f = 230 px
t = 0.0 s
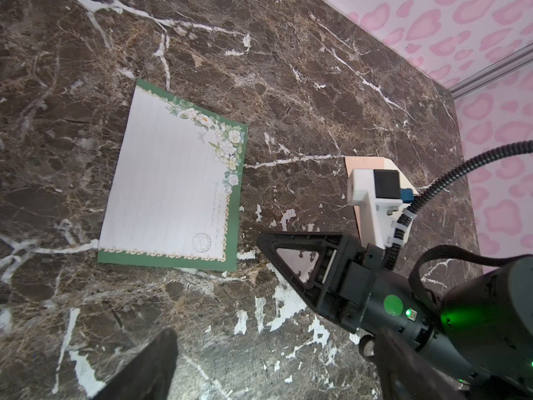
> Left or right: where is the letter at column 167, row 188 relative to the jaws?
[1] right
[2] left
2
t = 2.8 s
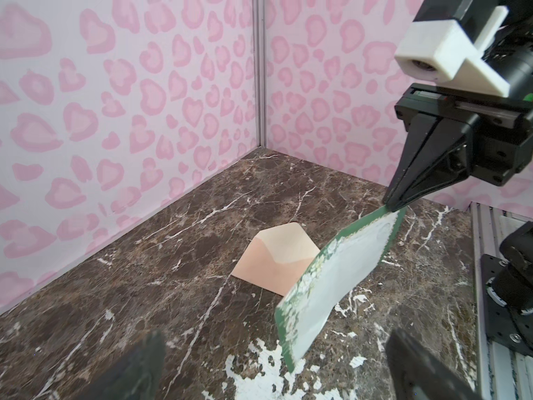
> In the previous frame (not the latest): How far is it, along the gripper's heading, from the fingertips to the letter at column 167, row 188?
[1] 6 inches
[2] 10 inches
1
